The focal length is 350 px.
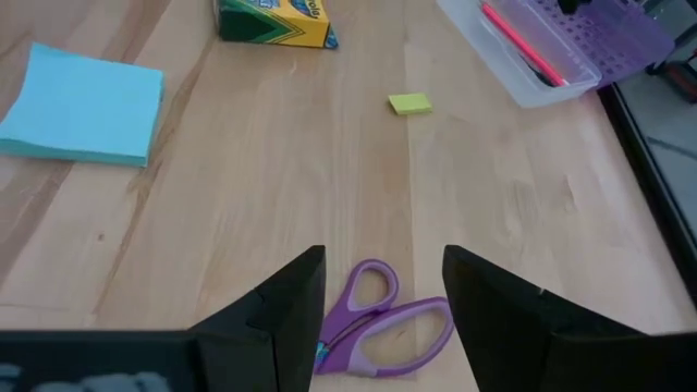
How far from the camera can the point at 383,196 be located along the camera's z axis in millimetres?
285

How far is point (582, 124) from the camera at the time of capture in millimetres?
440

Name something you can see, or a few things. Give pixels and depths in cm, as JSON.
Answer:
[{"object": "pink pen", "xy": [521, 40], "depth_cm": 48.0}]

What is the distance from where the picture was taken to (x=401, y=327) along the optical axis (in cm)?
23.6

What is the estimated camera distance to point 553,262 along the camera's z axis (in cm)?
30.8

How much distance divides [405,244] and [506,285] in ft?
0.633

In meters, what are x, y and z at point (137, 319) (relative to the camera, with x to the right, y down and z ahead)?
(-0.116, 0.066, 0.190)

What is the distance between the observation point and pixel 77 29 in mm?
270

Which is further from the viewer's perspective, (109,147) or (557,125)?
(557,125)

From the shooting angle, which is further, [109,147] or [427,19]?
[427,19]

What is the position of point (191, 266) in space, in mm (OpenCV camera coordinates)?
(-96, 41, 213)

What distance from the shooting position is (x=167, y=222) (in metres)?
0.221

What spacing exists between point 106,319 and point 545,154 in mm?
410

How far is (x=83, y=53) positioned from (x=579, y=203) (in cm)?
46.2

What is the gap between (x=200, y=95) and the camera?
0.277 metres

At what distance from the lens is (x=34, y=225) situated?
19.6 centimetres

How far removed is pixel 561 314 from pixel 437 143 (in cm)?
28.5

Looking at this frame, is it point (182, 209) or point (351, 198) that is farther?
point (351, 198)
